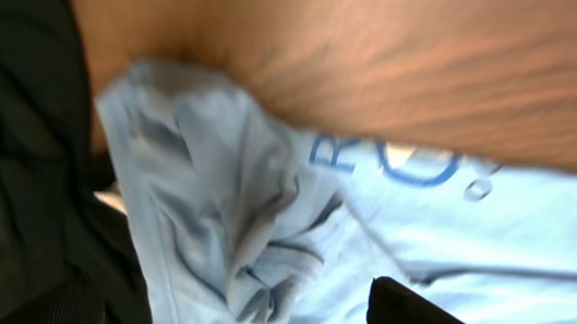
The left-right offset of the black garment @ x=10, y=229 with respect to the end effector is seventeen centimetres left.
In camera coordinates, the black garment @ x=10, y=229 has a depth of twenty-seven centimetres.
